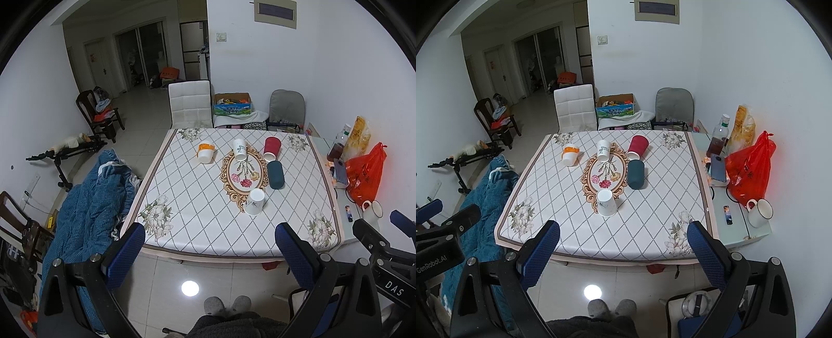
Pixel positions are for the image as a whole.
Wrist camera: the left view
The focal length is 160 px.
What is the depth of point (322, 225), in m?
0.508
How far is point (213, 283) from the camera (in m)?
1.003
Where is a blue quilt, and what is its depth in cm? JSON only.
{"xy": [86, 213], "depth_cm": 94.7}
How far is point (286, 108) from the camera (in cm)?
139.8
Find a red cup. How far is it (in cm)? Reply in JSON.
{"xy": [271, 149], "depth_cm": 71.6}
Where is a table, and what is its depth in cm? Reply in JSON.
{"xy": [197, 208], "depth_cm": 61.0}
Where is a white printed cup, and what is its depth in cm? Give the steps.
Pixel: (239, 153)
Opposite edges: (238, 138), (241, 161)
Span in pixels = sqrt((241 - 238)**2 + (161 - 138)**2) = 23 px
Real span ~ 11.4 cm
Depth = focal length * real span / span in pixels = 160 * 11.4 / 23 = 79.3 cm
